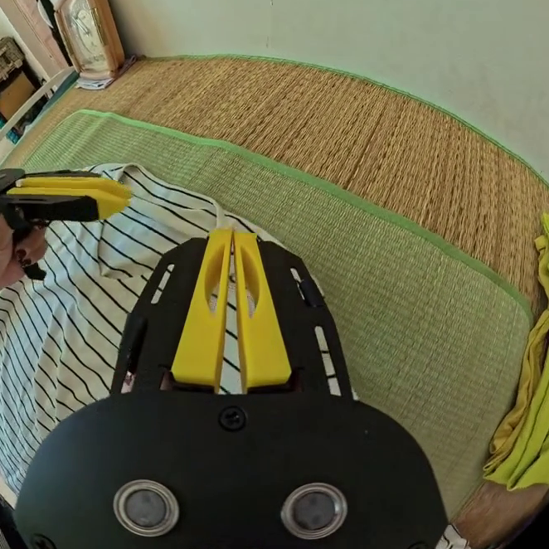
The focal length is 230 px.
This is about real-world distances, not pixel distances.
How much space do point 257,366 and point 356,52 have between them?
0.436 m

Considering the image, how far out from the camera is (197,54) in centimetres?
36.1

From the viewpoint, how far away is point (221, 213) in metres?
0.229

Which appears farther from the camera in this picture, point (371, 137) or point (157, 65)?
point (157, 65)

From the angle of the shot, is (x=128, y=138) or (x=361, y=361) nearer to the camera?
(x=361, y=361)

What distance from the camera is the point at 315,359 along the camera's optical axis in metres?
0.070

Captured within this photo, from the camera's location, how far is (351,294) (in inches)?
8.12

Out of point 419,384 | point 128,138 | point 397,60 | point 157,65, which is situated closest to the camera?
point 419,384

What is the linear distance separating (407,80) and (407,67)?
2.1cm

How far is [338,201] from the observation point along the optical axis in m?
0.231

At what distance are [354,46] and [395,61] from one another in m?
0.069

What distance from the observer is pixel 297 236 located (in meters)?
0.225

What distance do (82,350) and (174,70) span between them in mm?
567

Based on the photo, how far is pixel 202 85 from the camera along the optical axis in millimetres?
318

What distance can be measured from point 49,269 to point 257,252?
0.339 meters

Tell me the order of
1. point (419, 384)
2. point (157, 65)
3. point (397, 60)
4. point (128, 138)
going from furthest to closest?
point (157, 65), point (128, 138), point (397, 60), point (419, 384)

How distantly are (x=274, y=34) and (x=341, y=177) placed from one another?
1.052 feet

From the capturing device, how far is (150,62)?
391 mm

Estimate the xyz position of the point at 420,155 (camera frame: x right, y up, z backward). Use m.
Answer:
(0.190, 0.138, -0.240)

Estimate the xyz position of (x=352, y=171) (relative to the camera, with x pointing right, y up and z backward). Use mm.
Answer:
(93, 113, -241)

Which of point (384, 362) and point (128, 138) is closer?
point (384, 362)

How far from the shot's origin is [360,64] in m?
0.266

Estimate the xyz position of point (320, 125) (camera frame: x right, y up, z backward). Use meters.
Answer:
(0.067, 0.190, -0.263)
